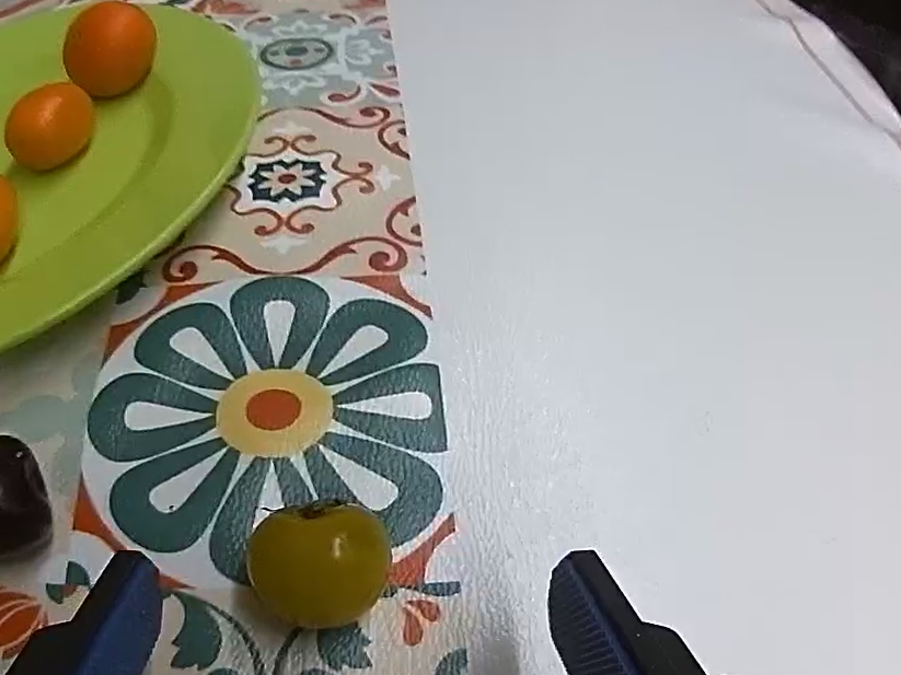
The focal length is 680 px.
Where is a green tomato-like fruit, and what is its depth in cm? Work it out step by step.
Location: (319, 562)
Endpoints: (249, 580), (390, 550)
Size in pixels = sqrt((390 - 249)**2 + (580 - 550)**2) = 144 px
Real size ~ 2.9 cm
Depth = focal length * real size / size in pixels = 680 * 2.9 / 144 = 13.7 cm
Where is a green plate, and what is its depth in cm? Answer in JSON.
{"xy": [166, 143], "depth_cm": 21.7}
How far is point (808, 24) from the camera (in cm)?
32.3
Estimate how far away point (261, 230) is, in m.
0.208
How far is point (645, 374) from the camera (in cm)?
17.7
